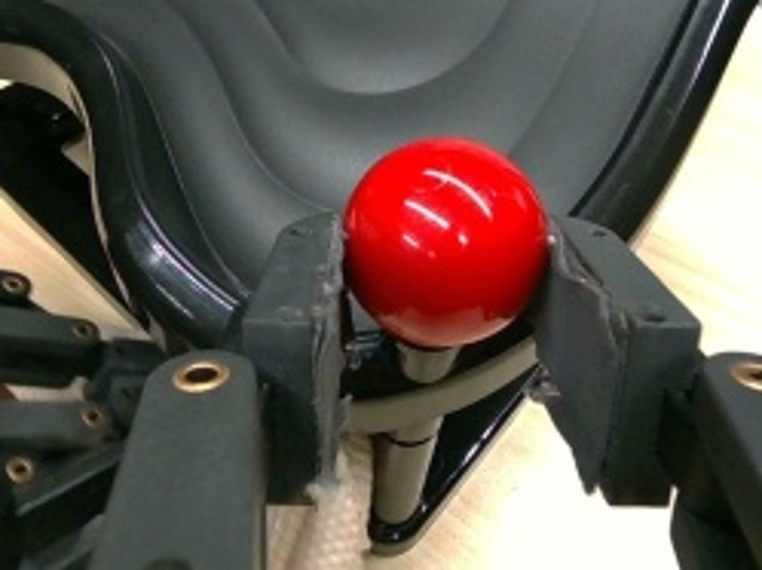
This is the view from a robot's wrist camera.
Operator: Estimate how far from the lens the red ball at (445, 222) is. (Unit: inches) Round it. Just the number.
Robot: 4
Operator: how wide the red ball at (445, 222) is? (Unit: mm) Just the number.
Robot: 29
